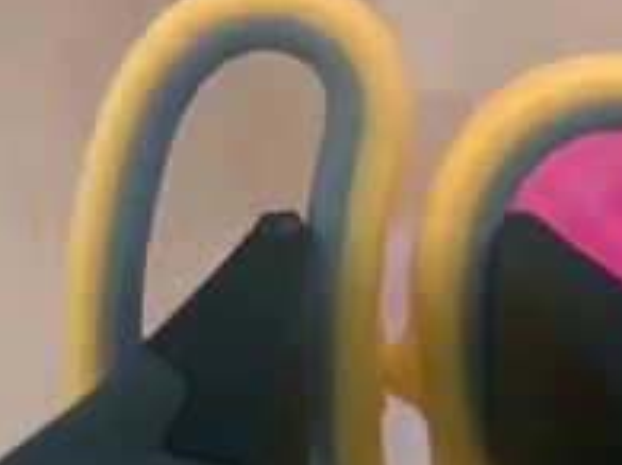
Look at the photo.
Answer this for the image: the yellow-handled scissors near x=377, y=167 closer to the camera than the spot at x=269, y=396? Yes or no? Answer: No
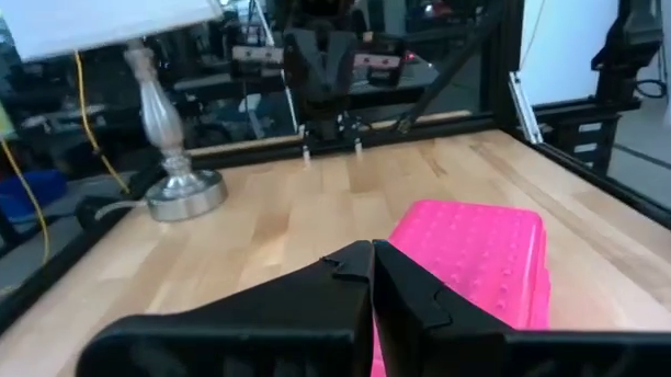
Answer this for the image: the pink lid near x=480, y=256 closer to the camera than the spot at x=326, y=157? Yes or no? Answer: Yes
